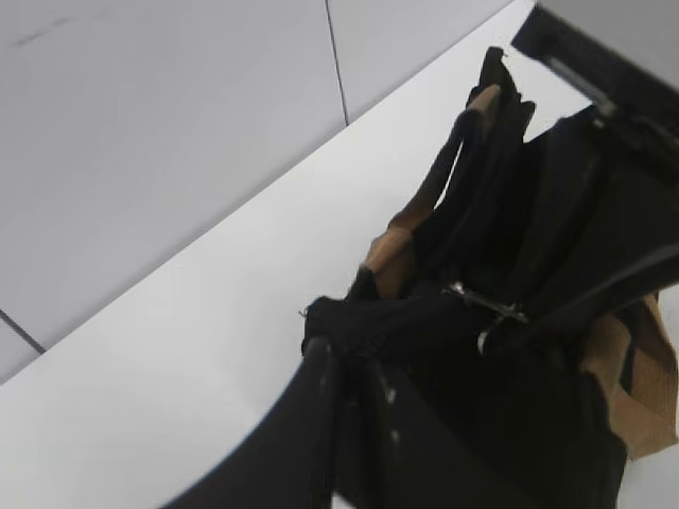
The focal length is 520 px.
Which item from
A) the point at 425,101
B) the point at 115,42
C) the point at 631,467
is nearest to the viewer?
the point at 631,467

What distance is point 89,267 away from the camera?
1.509 feet

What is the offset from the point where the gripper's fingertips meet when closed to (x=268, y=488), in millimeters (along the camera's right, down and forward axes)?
(-11, -2, -55)

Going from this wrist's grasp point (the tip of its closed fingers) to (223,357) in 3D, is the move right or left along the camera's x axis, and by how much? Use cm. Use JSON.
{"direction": "left", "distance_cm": 9.7}

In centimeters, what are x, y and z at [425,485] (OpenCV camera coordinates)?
(1.1, 3.1, 6.6)

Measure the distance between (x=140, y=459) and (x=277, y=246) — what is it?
208 mm

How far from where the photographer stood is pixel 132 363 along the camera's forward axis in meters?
0.428

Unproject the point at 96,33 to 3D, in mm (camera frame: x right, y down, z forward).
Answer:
(-176, -147, 374)

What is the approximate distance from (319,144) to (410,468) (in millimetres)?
544

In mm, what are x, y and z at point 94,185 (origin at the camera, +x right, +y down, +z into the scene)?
(-202, -45, 427)

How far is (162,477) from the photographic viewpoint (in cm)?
36.1

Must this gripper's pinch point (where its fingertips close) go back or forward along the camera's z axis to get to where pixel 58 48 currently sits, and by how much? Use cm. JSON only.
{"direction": "forward", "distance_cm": 24.2}

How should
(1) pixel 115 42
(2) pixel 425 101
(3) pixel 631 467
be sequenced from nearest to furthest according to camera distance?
1. (3) pixel 631 467
2. (1) pixel 115 42
3. (2) pixel 425 101

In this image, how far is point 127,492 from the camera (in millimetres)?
358

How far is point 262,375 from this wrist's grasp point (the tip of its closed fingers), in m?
0.297

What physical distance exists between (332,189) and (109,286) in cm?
23.0

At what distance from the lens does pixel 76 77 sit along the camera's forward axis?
379 millimetres

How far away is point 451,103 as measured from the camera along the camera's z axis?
1.911ft

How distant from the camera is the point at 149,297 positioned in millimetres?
472

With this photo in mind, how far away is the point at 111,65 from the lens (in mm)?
392

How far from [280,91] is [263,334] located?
9.57 inches

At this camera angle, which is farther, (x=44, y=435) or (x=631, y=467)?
(x=44, y=435)

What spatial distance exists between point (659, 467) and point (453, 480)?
12.24 inches

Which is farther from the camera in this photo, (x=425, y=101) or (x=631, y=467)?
(x=425, y=101)

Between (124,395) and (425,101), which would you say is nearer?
(124,395)

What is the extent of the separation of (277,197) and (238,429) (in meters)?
0.240

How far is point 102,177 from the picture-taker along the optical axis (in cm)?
42.9
